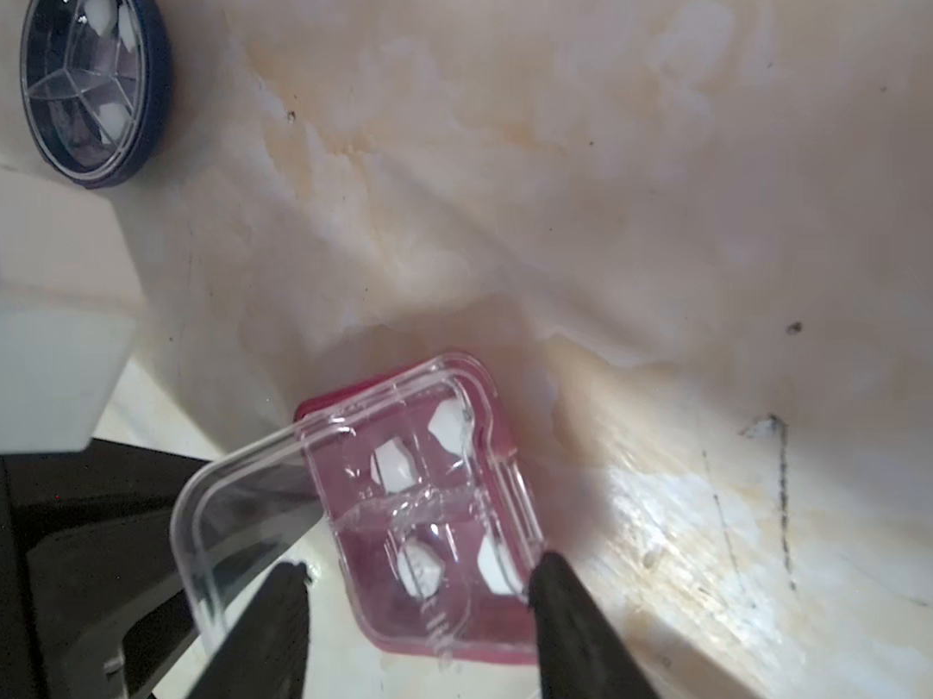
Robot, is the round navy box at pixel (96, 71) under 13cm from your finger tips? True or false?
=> false
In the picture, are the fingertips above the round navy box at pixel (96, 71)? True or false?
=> false
